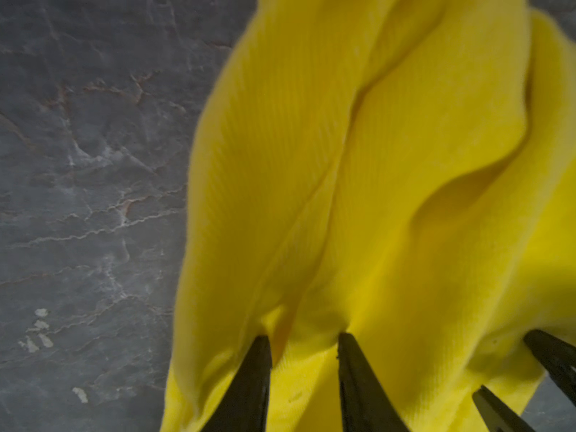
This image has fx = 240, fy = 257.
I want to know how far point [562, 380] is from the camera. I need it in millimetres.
118 mm
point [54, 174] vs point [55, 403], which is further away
point [55, 403]
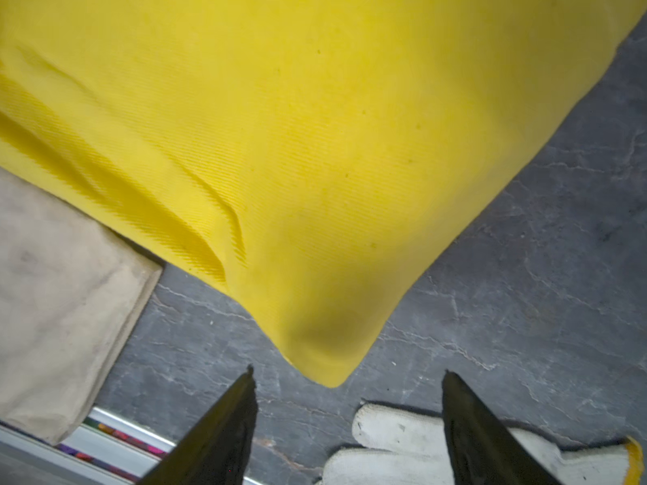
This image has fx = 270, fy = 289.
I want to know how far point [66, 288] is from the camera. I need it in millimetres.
151 mm
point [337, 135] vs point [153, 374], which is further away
point [153, 374]
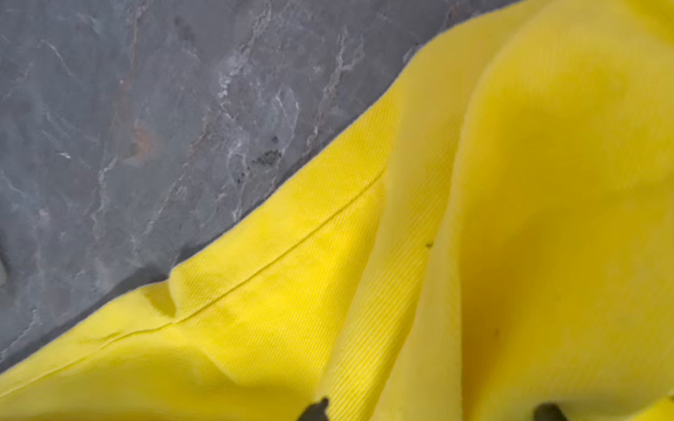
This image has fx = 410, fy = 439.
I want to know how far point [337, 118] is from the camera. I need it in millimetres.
157 mm
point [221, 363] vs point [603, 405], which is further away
point [221, 363]
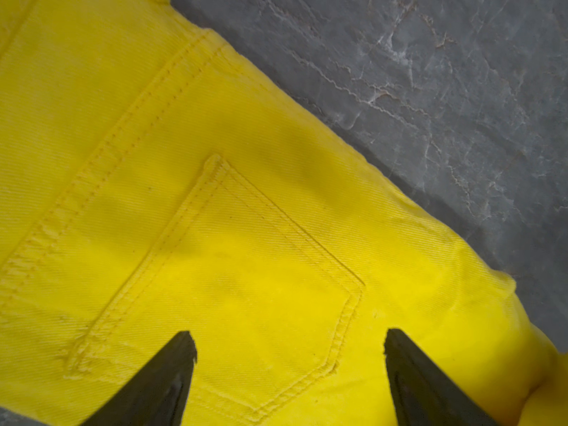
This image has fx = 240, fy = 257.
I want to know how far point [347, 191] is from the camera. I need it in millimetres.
134 mm
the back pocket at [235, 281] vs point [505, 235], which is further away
point [505, 235]
